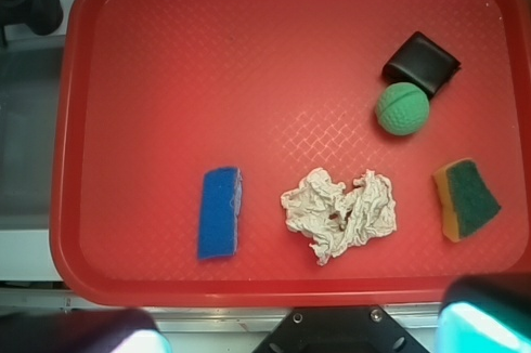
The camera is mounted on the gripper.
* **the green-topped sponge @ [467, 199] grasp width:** 39 mm.
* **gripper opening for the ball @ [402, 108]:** 41 mm.
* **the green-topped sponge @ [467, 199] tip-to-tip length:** 56 mm.
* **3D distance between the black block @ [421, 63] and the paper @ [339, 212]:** 139 mm.
